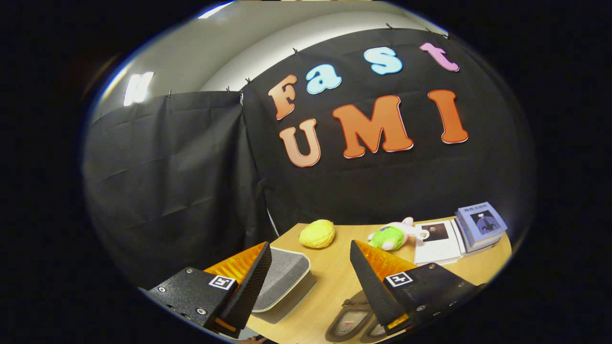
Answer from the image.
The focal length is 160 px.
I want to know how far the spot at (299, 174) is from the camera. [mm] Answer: 1075 mm
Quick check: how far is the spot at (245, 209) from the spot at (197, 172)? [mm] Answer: 487 mm
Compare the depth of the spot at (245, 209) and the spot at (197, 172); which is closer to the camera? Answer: the spot at (197, 172)
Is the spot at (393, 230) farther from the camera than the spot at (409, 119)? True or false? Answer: false
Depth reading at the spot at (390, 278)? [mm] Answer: 69 mm
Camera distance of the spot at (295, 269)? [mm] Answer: 330 mm
